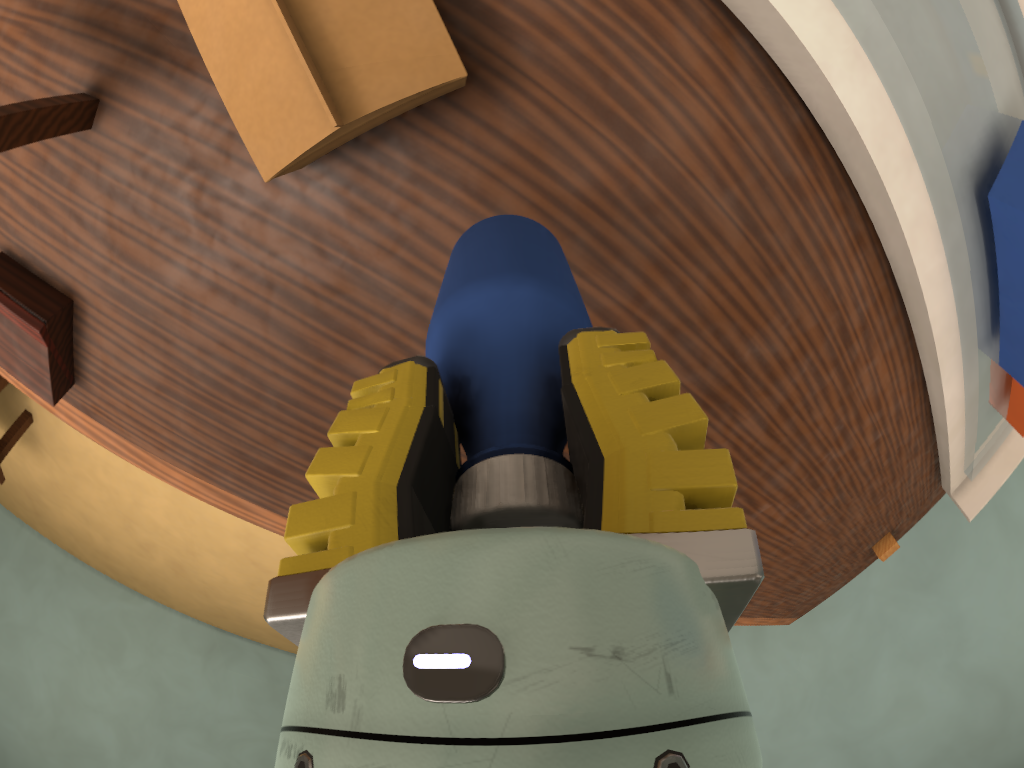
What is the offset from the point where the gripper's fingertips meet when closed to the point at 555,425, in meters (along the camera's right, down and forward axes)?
(0.014, 0.004, 0.002)

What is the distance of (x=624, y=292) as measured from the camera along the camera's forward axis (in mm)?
364

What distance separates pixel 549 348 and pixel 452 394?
3.4 cm

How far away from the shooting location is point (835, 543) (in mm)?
817

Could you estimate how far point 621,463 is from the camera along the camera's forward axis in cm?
7.3

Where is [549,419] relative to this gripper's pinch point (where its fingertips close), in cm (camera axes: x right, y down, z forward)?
(1.2, 0.3, 0.1)

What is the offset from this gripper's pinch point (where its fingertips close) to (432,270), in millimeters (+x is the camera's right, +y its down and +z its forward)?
(-63, -100, 215)

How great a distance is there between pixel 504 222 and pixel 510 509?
0.159 meters

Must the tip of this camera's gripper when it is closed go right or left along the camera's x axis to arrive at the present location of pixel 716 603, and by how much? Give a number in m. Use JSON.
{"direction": "right", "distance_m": 0.030}

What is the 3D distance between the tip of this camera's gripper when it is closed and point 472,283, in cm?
5.4

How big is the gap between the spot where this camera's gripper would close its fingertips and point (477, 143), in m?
0.247

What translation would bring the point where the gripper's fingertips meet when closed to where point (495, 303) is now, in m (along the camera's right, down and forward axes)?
(-0.004, -0.034, 0.020)

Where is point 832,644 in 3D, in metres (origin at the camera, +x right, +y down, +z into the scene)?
(1.565, 1.272, 1.358)

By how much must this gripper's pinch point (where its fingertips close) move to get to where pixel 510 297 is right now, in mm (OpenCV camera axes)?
(1, -36, 20)

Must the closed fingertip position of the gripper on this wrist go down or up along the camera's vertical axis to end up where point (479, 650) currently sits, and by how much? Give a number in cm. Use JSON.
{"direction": "down", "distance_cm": 1.6}

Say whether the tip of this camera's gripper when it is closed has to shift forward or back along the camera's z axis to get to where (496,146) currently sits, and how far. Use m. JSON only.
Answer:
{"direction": "forward", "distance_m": 0.164}

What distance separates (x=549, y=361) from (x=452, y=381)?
0.103 feet

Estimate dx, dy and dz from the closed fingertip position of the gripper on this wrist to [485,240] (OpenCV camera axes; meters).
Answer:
(-0.010, -0.073, 0.066)

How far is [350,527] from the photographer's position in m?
0.070

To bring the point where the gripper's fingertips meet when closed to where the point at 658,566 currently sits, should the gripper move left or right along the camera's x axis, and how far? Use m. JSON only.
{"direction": "right", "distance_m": 0.019}
